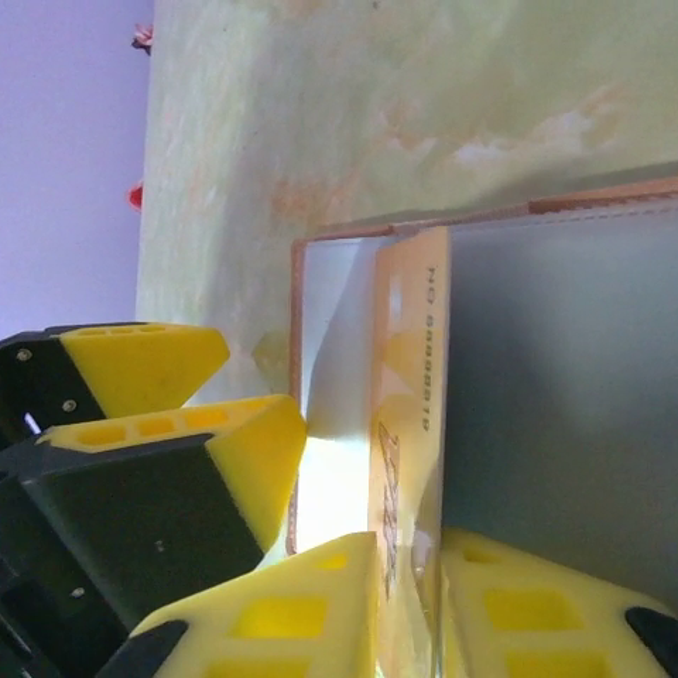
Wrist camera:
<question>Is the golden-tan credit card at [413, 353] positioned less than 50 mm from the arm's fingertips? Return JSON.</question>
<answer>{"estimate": true}</answer>
